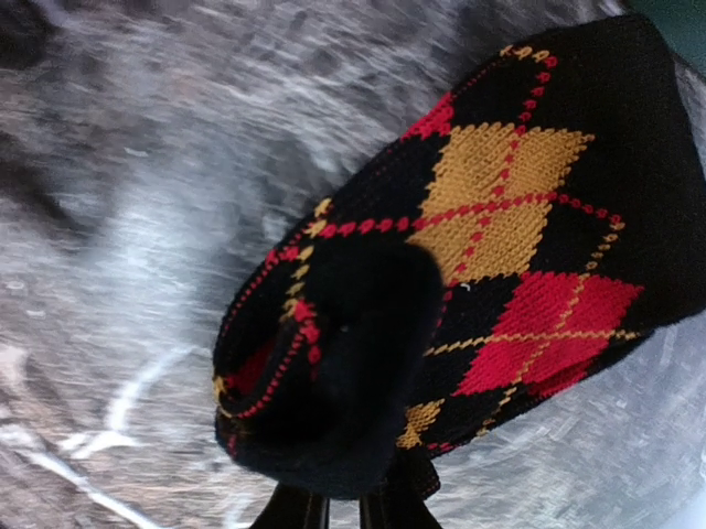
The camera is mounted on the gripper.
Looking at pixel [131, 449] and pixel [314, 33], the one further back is pixel [131, 449].
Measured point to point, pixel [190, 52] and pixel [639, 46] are 10.4 centimetres apart.
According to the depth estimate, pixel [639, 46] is 6.2 centimetres from the camera.
